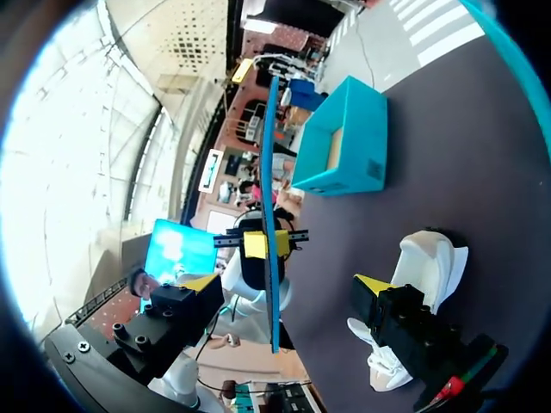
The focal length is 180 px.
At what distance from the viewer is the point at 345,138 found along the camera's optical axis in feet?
1.18

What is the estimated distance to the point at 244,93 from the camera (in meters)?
5.69

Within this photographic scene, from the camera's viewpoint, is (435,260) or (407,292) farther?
(435,260)

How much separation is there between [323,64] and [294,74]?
915 mm

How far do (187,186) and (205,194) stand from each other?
2.786 feet

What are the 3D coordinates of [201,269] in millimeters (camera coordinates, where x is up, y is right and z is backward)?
(-492, -727, -1364)

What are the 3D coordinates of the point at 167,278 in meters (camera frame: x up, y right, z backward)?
(-0.573, -1.033, -1.235)

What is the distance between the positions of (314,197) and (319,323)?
53.3cm

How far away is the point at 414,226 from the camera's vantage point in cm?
28.8

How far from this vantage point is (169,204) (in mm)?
5659

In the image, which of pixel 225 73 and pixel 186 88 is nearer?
pixel 186 88

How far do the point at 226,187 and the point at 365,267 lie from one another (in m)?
6.51

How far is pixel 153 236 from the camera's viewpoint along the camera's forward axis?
1.27 meters

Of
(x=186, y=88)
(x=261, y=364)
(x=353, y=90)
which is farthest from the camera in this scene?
(x=186, y=88)

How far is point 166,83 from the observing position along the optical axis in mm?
4007

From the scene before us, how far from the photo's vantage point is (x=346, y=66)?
248.4 cm

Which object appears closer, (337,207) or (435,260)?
(435,260)

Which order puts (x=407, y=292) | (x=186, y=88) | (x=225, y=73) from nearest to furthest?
1. (x=407, y=292)
2. (x=186, y=88)
3. (x=225, y=73)

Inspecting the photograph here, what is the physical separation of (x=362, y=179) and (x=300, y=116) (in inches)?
177.74

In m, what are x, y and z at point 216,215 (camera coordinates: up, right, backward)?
(-0.132, -2.509, -6.073)

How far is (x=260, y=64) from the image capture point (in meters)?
4.07

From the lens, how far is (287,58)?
3575 mm

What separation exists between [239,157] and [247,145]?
550 millimetres
